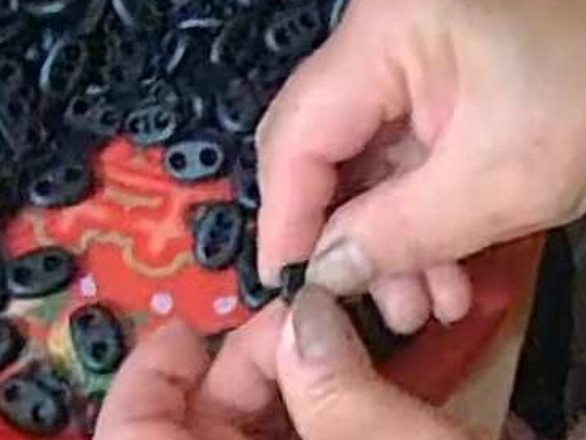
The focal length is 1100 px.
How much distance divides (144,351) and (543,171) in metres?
0.099

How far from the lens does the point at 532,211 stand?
0.246m

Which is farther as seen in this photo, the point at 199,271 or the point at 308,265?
the point at 199,271

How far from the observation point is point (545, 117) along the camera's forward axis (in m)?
0.242

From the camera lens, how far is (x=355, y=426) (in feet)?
0.778

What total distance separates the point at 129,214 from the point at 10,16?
0.075 metres

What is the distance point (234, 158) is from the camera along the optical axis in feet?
1.157

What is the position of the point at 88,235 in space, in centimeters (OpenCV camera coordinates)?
(-6.5, 0.5, 34.8)

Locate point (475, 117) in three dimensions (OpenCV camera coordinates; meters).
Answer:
(0.040, -0.023, 0.244)

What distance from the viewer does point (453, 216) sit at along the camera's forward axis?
250 millimetres

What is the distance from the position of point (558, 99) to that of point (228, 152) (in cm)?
13.6

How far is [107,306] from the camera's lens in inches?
13.19

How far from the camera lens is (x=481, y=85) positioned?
24.2cm

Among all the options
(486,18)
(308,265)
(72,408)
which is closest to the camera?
(486,18)

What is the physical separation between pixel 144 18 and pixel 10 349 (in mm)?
115

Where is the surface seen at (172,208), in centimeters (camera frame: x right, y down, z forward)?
(-3.9, -0.4, 35.3)

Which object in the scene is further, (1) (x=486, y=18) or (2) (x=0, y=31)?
(2) (x=0, y=31)

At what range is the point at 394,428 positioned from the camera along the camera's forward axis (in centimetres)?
23.1

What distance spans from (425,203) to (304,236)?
0.031m

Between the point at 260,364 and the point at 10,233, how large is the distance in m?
0.120

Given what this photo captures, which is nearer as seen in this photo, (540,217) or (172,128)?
(540,217)

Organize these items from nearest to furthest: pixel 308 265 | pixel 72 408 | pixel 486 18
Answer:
pixel 486 18 < pixel 308 265 < pixel 72 408

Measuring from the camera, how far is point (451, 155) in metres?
0.248
